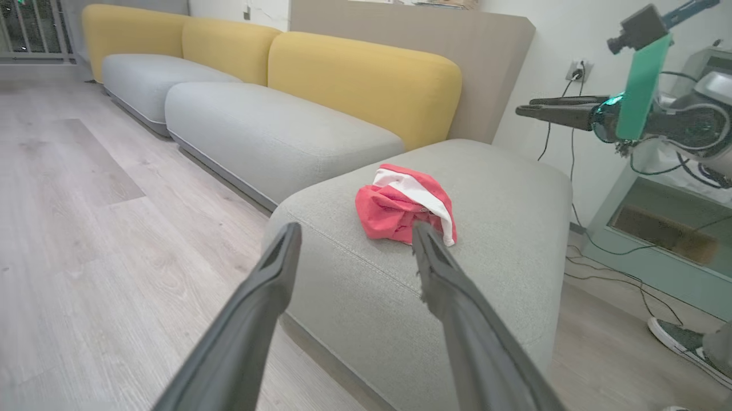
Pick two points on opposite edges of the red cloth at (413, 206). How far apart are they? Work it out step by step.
Physical span ≈ 16.3 cm
Opposite edges: (355, 197), (451, 212)
Span in the image = √((451 − 355)² + (212 − 197)²) = 97 px
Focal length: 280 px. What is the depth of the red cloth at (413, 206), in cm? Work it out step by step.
Depth = focal length × physical span / span in the image = 280 × 16.3 / 97 = 47.1 cm
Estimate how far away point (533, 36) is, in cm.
131.1
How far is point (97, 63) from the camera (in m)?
2.045
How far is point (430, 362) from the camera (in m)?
0.409
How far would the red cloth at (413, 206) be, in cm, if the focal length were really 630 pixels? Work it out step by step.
Depth = focal length × physical span / span in the image = 630 × 16.3 / 97 = 105.9 cm
